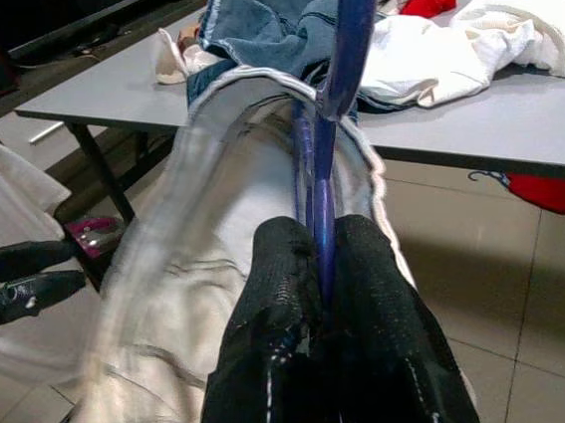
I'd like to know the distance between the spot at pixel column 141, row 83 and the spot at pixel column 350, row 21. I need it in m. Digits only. 0.696
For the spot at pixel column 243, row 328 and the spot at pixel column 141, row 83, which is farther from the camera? spot at pixel column 141, row 83
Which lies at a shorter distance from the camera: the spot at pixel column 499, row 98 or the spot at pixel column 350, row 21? spot at pixel column 350, row 21
